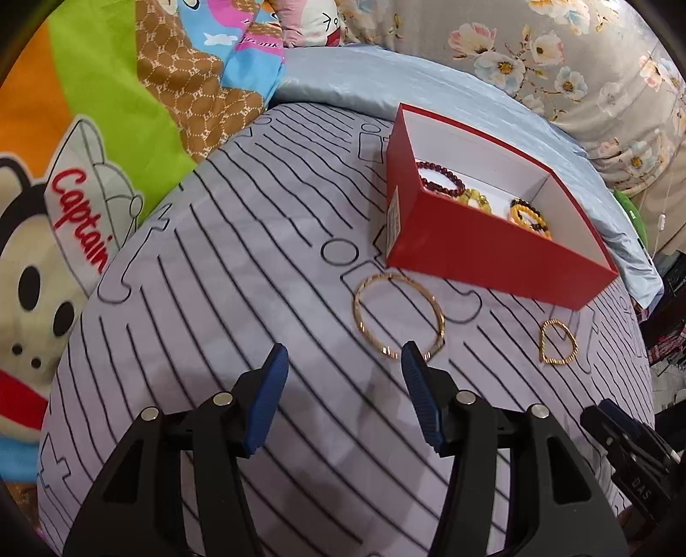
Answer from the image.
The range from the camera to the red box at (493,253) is 0.153 metres.
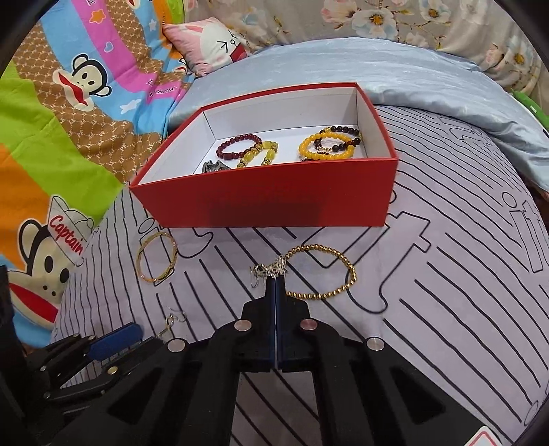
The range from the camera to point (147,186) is 0.161 metres.
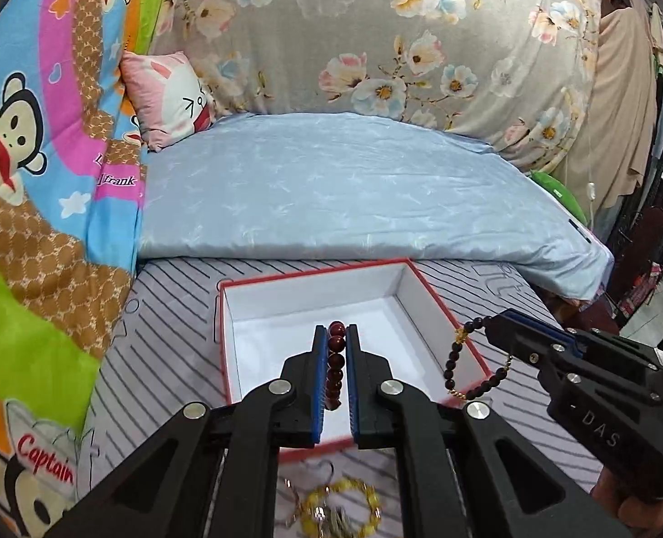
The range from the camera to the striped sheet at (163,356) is 0.267 metres.
